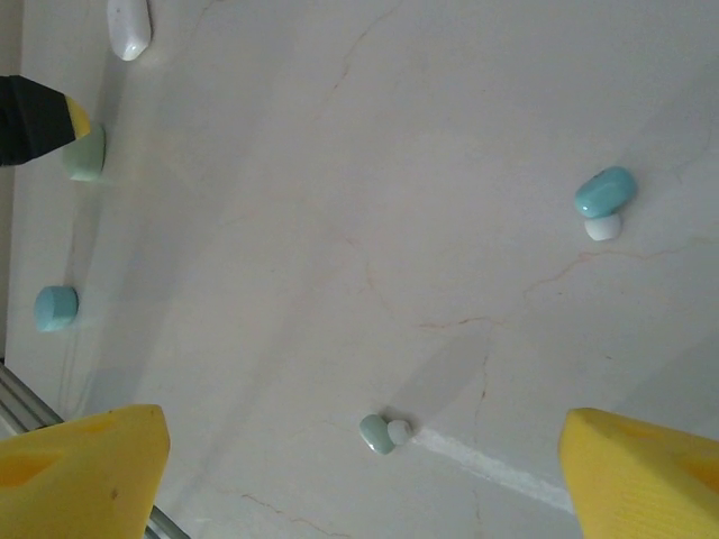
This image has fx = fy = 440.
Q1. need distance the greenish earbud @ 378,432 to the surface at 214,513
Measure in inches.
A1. They're about 7.2 inches apart.

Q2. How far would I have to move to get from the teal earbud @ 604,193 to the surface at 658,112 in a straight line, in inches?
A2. Around 1.4 inches.

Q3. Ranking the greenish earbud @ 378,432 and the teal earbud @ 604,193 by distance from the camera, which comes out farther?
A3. Probably the greenish earbud.

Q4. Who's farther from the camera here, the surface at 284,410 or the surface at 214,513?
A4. The surface at 214,513 is further away.

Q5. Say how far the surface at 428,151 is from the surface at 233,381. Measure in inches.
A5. Roughly 8.2 inches.

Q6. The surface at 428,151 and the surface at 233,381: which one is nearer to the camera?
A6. The surface at 428,151, it seems.

